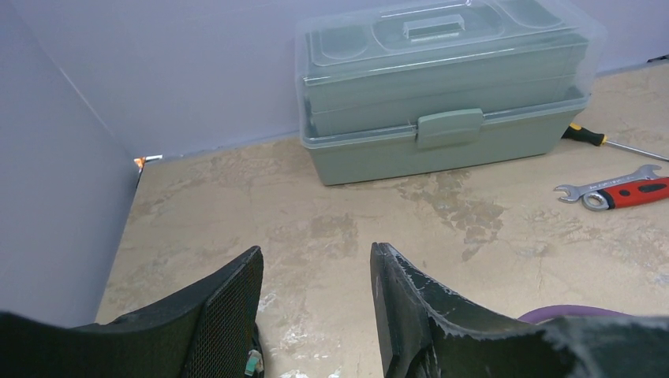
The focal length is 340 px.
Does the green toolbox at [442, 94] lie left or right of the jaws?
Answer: right
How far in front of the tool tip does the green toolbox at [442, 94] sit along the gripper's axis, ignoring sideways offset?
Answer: 33.1 cm
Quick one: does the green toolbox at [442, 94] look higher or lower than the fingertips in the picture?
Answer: higher
